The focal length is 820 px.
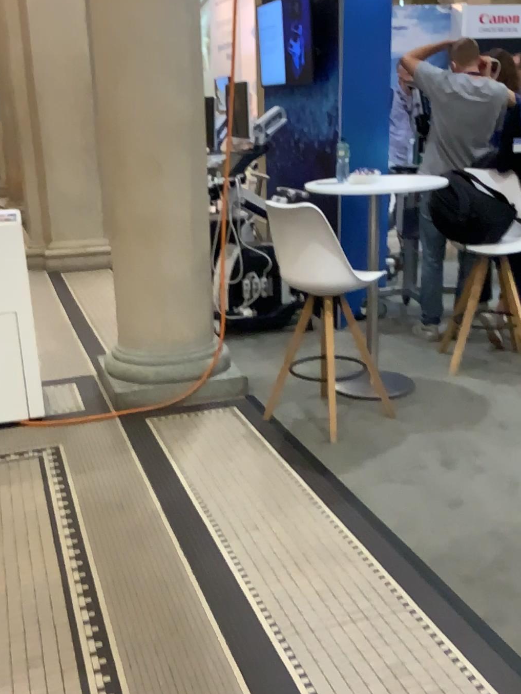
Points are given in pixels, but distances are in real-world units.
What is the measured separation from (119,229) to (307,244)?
41.3 inches

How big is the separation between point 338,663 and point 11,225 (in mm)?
2598

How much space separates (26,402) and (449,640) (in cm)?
248

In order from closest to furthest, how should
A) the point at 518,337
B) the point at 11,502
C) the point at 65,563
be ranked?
the point at 65,563, the point at 11,502, the point at 518,337

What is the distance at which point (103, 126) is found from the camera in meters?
3.98

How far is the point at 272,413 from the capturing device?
4158 mm

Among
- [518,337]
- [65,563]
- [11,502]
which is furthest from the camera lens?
[518,337]

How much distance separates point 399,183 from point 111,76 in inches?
57.7

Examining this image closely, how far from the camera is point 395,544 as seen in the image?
2878 mm

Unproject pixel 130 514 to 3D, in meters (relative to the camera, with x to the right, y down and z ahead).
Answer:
(-0.50, 0.64, 3.14)

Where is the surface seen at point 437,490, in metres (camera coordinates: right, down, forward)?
(0.70, 0.57, 3.28)

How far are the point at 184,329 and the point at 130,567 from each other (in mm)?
1780

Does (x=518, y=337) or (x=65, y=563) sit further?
(x=518, y=337)

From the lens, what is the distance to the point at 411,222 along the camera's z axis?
4639mm

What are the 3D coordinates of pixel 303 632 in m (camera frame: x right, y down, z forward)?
(0.13, 0.84, 2.40)

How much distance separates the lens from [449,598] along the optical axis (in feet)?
8.35

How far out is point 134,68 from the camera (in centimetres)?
390

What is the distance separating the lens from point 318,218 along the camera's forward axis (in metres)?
3.65

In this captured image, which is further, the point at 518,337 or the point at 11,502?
the point at 518,337

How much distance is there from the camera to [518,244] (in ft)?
14.7

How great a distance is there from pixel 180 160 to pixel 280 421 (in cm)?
140

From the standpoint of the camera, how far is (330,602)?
2549 millimetres
